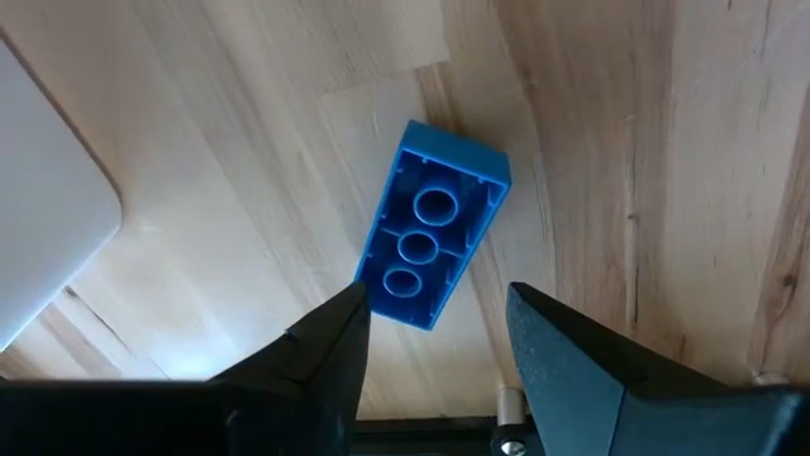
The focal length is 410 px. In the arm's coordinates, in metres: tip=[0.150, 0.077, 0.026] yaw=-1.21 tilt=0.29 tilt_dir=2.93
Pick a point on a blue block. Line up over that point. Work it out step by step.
Blue block: at (430, 222)
Going straight down, the gripper lands at: (451, 254)
Gap right in the image ≈ -0.007 m
Gap up in the image ≈ 0.012 m
Image right, in the arm's axes = (cos(yaw), sin(yaw)) = (cos(-1.21), sin(-1.21)) = (0.353, -0.936)
Image up, in the arm's axes = (-sin(yaw), cos(yaw)) = (0.936, 0.353)
Move = gap right × image right + gap up × image up = -0.007 × (0.353, -0.936) + 0.012 × (0.936, 0.353) = (0.009, 0.011) m
Target = tip + move = (0.150, 0.077) + (0.009, 0.011) = (0.159, 0.088) m
Distance to move = √(0.009² + 0.011²) = 0.014 m
Lined up before the move (within 0.02 m)? 0.014 < 0.02, so yes
